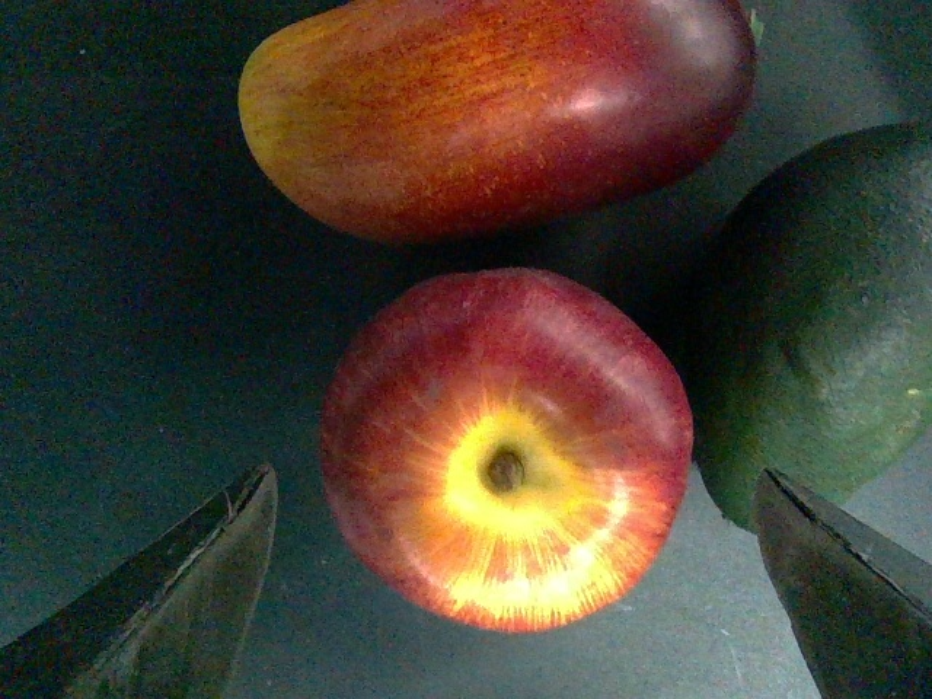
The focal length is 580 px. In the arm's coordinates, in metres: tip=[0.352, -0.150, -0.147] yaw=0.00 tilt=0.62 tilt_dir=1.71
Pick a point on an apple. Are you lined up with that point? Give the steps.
Apple: pixel (507, 450)
Going straight down, the gripper lands at: (511, 486)
Error right in the image ≈ -0.001 m
Error up in the image ≈ 0.006 m
Image right, in the arm's axes = (cos(yaw), sin(yaw)) = (cos(0.00), sin(0.00)) = (1.000, 0.000)
Image up, in the arm's axes = (-sin(yaw), cos(yaw)) = (0.000, 1.000)
Move = error right × image right + error up × image up = -0.001 × (1.000, 0.000) + 0.006 × (0.000, 1.000) = (-0.001, 0.006) m
Goal = tip + move = (0.352, -0.150) + (-0.001, 0.006) = (0.351, -0.144) m
Distance to move = √((-0.001)² + 0.006²) = 0.006 m
Lined up (within 0.02 m)? 0.006 < 0.02, so yes
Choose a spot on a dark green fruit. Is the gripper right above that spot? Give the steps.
Dark green fruit: pixel (824, 322)
Going straight down, the gripper lands at: (511, 486)
Error right in the image ≈ 0.060 m
Error up in the image ≈ 0.030 m
Image right, in the arm's axes = (cos(yaw), sin(yaw)) = (cos(0.00), sin(0.00)) = (1.000, 0.000)
Image up, in the arm's axes = (-sin(yaw), cos(yaw)) = (0.000, 1.000)
Move = error right × image right + error up × image up = 0.060 × (1.000, 0.000) + 0.030 × (0.000, 1.000) = (0.060, 0.030) m
Goal = tip + move = (0.352, -0.150) + (0.060, 0.030) = (0.412, -0.120) m
Distance to move = √(0.060² + 0.030²) = 0.067 m
Lined up (within 0.02 m)? 0.067 ≥ 0.02, so no
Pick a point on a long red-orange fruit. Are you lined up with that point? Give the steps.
Long red-orange fruit: pixel (494, 111)
Going straight down, the gripper lands at: (511, 486)
Error right in the image ≈ -0.004 m
Error up in the image ≈ 0.070 m
Image right, in the arm's axes = (cos(yaw), sin(yaw)) = (cos(0.00), sin(0.00)) = (1.000, 0.000)
Image up, in the arm's axes = (-sin(yaw), cos(yaw)) = (0.000, 1.000)
Move = error right × image right + error up × image up = -0.004 × (1.000, 0.000) + 0.070 × (0.000, 1.000) = (-0.004, 0.070) m
Goal = tip + move = (0.352, -0.150) + (-0.004, 0.070) = (0.348, -0.080) m
Distance to move = √((-0.004)² + 0.070²) = 0.070 m
Lined up (within 0.02 m)? 0.070 ≥ 0.02, so no
